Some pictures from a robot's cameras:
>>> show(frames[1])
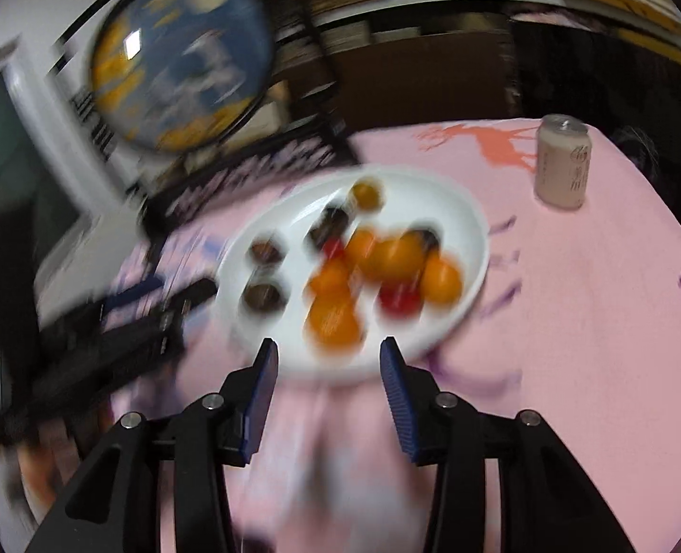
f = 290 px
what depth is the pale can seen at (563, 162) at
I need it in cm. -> 20.5 centimetres
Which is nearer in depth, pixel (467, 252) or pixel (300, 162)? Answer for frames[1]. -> pixel (467, 252)
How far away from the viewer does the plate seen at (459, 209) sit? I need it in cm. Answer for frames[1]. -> 25.3 centimetres
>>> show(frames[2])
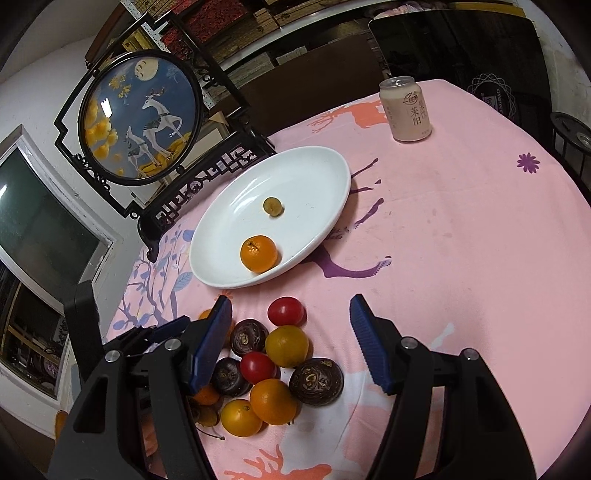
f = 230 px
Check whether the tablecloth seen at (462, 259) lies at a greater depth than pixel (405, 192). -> no
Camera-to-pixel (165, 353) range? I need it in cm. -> 6.6 centimetres
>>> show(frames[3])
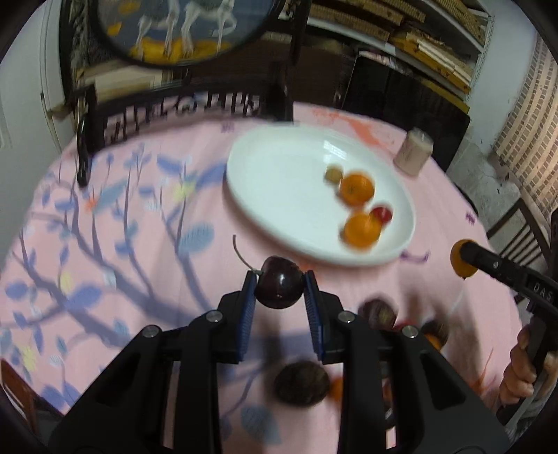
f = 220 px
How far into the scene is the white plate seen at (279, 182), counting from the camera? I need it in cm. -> 27.4 centimetres
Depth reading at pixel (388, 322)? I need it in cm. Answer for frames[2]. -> 9.0 centimetres
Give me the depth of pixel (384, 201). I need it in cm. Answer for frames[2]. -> 23.7 centimetres
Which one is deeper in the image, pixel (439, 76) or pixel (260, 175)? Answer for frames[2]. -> pixel (439, 76)
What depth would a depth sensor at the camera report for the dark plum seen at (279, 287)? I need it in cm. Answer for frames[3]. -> 10.4 centimetres
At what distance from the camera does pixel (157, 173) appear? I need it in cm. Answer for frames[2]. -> 42.8 centimetres
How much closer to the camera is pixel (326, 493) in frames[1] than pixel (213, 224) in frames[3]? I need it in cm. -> 6.6 centimetres
